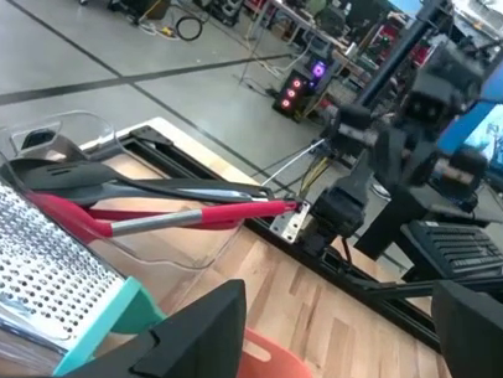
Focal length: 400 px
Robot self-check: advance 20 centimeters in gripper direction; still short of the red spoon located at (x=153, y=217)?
yes
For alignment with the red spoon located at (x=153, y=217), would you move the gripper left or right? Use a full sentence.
To center on the red spoon located at (x=153, y=217), the arm must translate left.
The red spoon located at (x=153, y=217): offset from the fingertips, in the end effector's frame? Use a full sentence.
Measured from the fingertips in gripper coordinates, the red spoon located at (x=153, y=217) lies 18.6 centimeters left, 9.2 centimeters down and 34.2 centimeters forward.
